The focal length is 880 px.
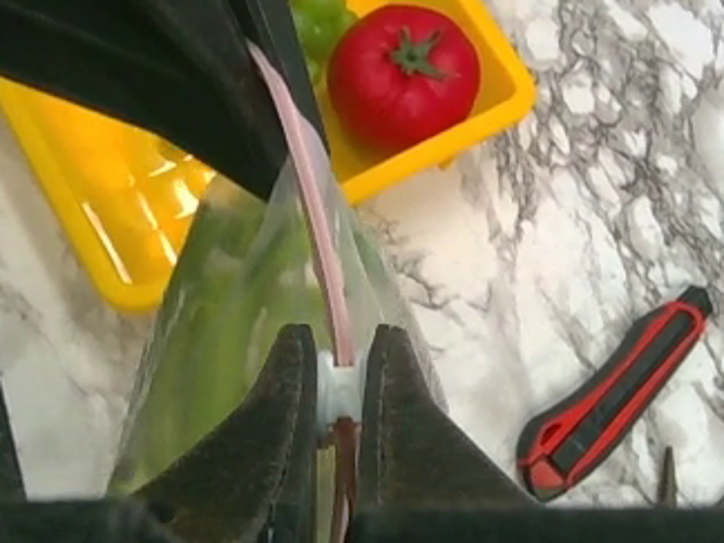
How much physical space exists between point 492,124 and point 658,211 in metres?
0.14

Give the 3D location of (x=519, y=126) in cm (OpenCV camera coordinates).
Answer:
(9.5, -8.8, 52.5)

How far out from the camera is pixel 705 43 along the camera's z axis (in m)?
0.57

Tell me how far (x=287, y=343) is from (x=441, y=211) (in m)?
0.38

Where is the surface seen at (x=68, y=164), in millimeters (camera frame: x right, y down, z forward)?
(-151, -56, 455)

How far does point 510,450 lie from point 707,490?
0.382ft

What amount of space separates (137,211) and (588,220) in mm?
258

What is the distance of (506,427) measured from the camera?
47.1 cm

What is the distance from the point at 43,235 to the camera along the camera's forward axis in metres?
0.45

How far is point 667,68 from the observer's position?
56.0 cm

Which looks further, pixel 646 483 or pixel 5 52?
pixel 646 483

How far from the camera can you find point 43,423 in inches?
16.82

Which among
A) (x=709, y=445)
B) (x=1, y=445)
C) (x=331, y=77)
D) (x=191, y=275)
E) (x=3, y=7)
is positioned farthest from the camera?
(x=709, y=445)

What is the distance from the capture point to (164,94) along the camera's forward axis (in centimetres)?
16.6

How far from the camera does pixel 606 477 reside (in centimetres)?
47.5

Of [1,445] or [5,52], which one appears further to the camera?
[1,445]

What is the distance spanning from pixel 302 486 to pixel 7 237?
1.324ft

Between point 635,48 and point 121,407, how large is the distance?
1.262ft

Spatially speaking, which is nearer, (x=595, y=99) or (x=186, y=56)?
(x=186, y=56)

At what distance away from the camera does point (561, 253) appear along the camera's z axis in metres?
0.51

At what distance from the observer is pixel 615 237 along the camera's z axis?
1.697ft

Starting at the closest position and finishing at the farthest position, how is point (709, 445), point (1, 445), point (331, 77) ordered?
point (1, 445)
point (331, 77)
point (709, 445)

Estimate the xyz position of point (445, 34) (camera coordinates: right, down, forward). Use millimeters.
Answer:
(44, -124, 454)
